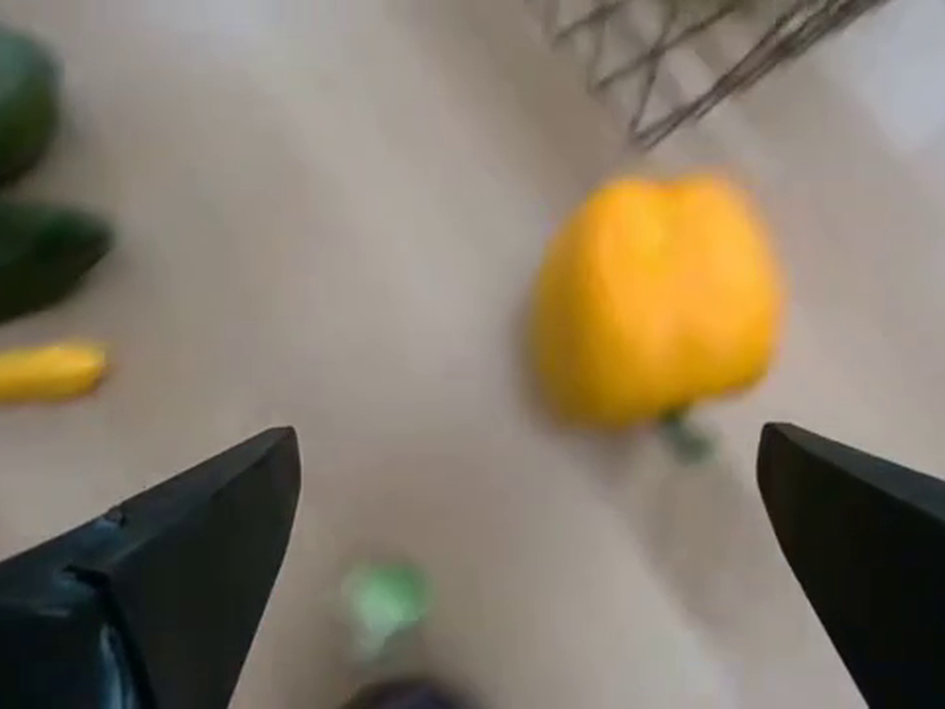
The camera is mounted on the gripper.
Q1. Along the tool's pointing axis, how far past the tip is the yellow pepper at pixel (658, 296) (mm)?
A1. 83

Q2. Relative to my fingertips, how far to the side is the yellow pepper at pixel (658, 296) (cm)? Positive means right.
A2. 4.6

